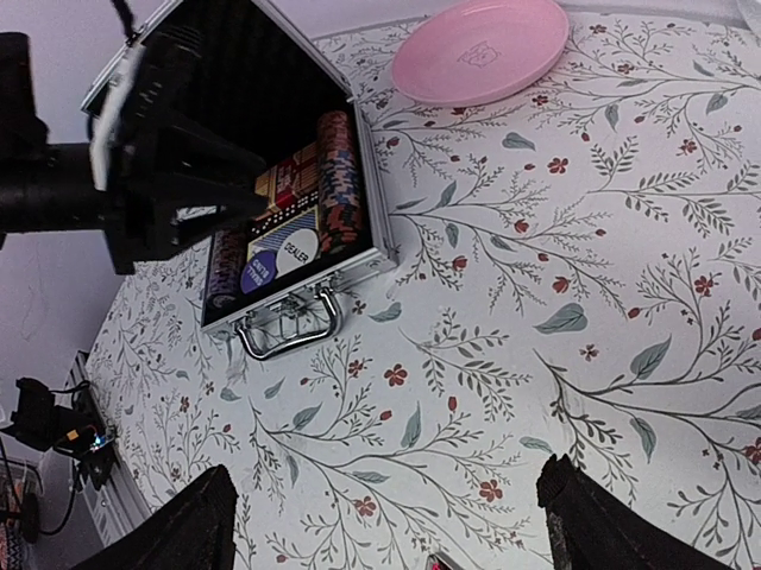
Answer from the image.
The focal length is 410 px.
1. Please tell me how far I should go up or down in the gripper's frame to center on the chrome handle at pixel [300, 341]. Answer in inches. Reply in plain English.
The up/down offset of the chrome handle at pixel [300, 341] from the tool axis, in gripper coordinates, is 4 inches down.
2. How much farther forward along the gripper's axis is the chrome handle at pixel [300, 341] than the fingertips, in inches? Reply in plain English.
In the pointing direction, the distance still to close between the jaws and the chrome handle at pixel [300, 341] is 8 inches.
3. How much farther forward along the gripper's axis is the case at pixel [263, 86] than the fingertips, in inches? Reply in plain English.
In the pointing direction, the distance still to close between the jaws and the case at pixel [263, 86] is 14 inches.
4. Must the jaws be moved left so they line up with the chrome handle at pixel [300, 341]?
Yes.
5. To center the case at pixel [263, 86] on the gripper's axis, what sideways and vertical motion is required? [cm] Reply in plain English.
The alignment correction needed for the case at pixel [263, 86] in the tool frame is 12 centimetres to the left and 11 centimetres up.
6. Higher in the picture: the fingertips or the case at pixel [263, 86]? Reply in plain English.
In the picture, the case at pixel [263, 86] appears higher than the fingertips.
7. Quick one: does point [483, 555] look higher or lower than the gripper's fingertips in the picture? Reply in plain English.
Point [483, 555] is lower in the picture.
